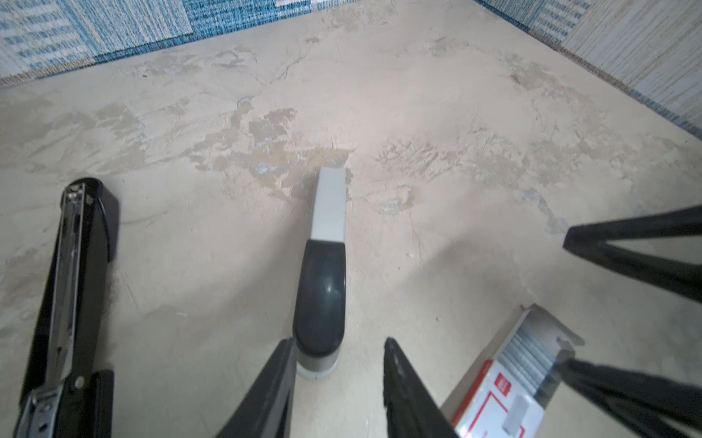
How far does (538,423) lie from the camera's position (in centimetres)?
16.1

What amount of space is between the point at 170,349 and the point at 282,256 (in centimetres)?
9.7

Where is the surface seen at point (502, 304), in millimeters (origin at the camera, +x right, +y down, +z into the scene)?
(141, 75, 208)

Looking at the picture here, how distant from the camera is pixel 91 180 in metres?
0.200

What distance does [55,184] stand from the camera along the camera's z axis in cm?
22.5

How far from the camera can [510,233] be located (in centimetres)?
24.3

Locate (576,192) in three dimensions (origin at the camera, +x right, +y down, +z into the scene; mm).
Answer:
(271, -20, 277)

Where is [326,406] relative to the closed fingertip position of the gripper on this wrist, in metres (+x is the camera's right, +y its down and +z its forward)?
(-0.006, 0.072, 0.071)

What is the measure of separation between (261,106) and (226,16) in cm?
20.8

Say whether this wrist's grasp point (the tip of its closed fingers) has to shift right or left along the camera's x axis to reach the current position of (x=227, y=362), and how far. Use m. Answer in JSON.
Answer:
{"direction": "left", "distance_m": 0.076}

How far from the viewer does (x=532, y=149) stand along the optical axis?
30.3 centimetres

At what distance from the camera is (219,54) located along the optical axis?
338 millimetres

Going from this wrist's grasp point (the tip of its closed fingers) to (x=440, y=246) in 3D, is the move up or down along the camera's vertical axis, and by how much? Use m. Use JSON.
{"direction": "up", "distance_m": 0.020}

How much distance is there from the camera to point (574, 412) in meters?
0.177

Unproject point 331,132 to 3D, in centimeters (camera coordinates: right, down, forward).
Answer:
(-0.7, -8.6, 28.6)

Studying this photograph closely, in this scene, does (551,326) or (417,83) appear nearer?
(551,326)

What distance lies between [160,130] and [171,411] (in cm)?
24.5

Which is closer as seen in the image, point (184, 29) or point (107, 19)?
point (107, 19)

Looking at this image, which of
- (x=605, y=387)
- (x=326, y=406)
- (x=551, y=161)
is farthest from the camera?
(x=551, y=161)

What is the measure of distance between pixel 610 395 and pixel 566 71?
1.623 feet

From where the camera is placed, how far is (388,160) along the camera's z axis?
27.3cm

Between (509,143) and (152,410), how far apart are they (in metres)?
0.414

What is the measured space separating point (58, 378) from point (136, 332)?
0.133ft

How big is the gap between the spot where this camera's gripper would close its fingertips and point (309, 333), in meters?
0.032

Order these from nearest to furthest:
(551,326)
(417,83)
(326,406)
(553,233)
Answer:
(326,406) → (551,326) → (553,233) → (417,83)

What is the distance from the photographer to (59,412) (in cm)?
13.1

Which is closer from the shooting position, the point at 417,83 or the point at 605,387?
the point at 605,387
